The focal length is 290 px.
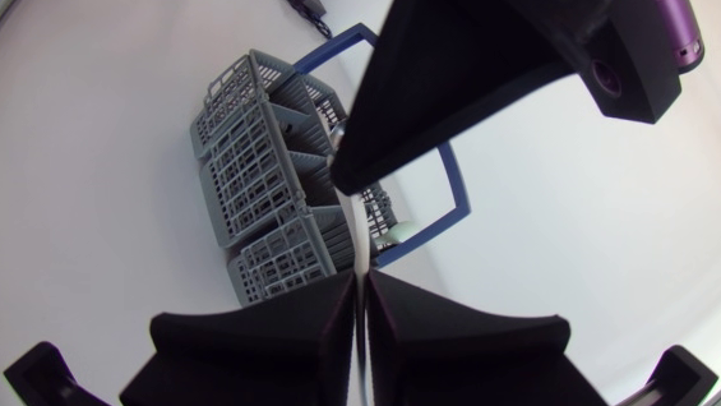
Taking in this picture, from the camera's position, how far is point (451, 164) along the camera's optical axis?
217 mm

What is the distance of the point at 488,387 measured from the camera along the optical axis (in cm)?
3.7

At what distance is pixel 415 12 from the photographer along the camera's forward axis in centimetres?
7.1

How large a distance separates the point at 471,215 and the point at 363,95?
2.246 feet

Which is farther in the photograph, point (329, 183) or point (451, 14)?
point (329, 183)

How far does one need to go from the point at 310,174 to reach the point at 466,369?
0.254 m

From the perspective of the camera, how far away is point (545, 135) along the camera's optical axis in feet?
2.032

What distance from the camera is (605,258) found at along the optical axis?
0.528 m

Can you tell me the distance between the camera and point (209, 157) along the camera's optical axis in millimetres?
270

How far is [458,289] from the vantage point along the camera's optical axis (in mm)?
715

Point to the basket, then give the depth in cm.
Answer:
(268, 187), 21.0 cm

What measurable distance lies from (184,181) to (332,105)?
0.660 ft

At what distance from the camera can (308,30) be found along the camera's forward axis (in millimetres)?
801

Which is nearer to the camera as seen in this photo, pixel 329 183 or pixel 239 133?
pixel 239 133

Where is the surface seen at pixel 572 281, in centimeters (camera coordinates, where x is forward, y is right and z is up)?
(57.1, 53.3, -20.1)

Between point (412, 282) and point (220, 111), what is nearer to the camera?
point (220, 111)

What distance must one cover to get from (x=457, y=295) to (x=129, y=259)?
72.8 cm

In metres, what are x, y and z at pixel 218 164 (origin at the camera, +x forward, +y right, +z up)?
(0.241, -0.129, 0.035)
